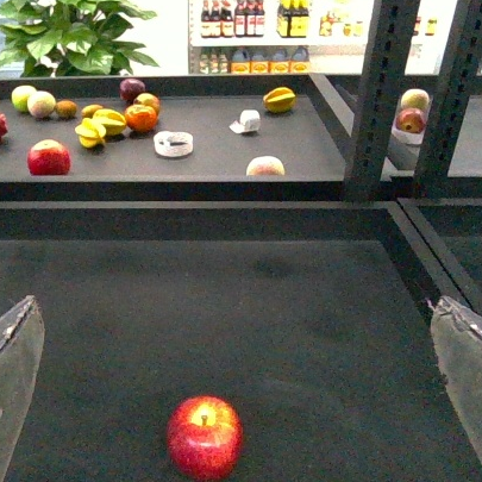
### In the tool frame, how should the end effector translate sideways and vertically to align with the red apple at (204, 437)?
Right 0.7 cm, then down 35.7 cm

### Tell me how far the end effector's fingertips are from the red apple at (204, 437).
About 41.3 cm

